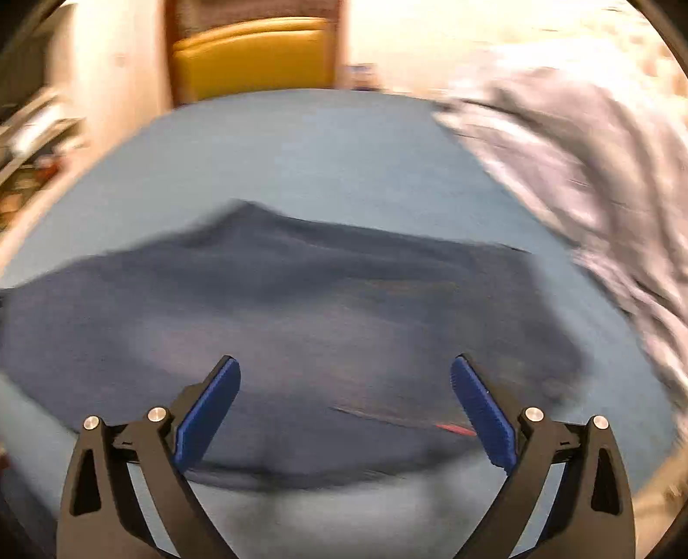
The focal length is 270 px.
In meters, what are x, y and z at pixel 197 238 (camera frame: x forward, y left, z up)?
(0.289, 0.179, 0.051)

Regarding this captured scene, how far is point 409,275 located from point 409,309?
0.04 metres

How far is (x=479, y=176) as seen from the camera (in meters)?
0.49

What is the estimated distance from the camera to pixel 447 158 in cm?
54.0

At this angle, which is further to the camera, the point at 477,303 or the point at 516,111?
the point at 516,111

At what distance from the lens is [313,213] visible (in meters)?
0.34

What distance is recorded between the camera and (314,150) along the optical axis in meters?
0.50

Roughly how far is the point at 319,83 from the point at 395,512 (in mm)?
1709

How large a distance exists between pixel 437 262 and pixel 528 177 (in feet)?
1.31

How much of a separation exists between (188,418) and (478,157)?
2.472 ft

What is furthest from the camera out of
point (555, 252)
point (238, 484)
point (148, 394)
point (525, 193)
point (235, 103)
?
point (235, 103)

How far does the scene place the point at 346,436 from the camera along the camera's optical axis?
16.0 cm

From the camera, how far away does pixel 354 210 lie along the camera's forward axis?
355mm

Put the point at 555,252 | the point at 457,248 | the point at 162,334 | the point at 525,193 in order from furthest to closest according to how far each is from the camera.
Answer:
the point at 525,193, the point at 555,252, the point at 457,248, the point at 162,334

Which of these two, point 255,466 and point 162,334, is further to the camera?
point 162,334

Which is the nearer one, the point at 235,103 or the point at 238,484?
the point at 238,484

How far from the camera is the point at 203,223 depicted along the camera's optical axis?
324 millimetres

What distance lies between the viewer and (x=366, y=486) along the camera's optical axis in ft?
0.46

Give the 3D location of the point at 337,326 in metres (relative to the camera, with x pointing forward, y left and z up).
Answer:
(0.221, 0.005, -0.039)

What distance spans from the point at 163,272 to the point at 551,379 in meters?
0.42

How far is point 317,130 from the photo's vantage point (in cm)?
60.3

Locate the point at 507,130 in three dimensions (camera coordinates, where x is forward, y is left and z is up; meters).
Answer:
(0.477, -0.386, 0.358)

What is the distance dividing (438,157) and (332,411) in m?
0.56
